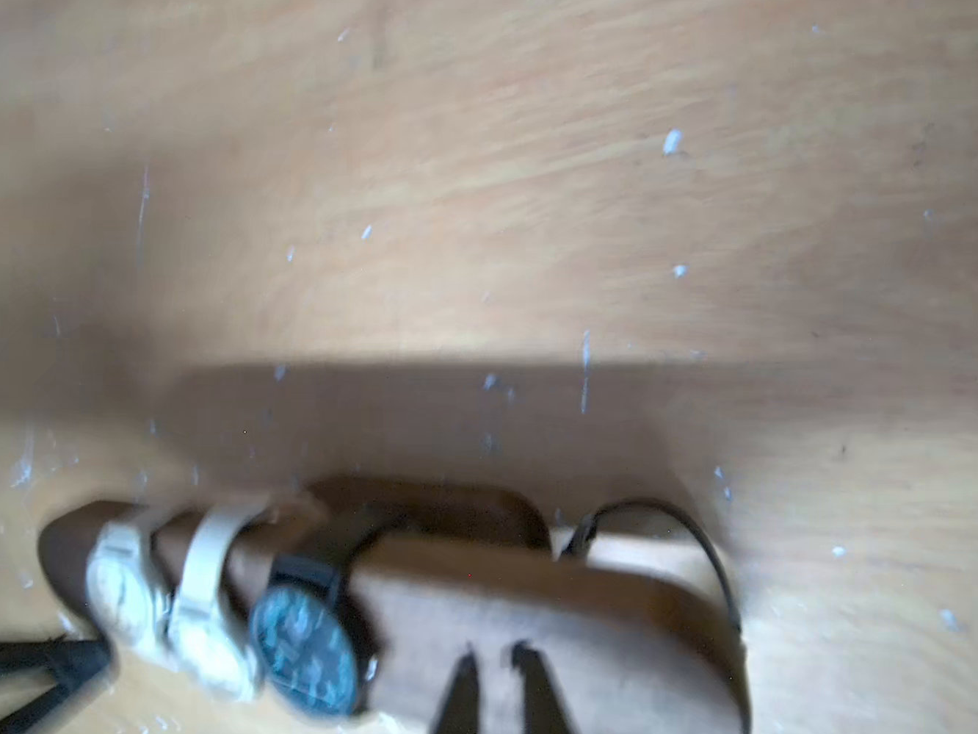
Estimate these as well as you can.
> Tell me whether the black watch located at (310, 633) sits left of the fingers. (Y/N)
Y
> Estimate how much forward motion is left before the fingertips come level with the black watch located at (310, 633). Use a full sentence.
Along where the gripper points, the separation between its tips and the black watch located at (310, 633) is 32 mm.
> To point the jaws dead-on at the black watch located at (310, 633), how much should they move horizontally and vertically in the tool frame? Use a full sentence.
To line the gripper up with the black watch located at (310, 633) in its own frame, it should move 50 mm to the left and 27 mm down.
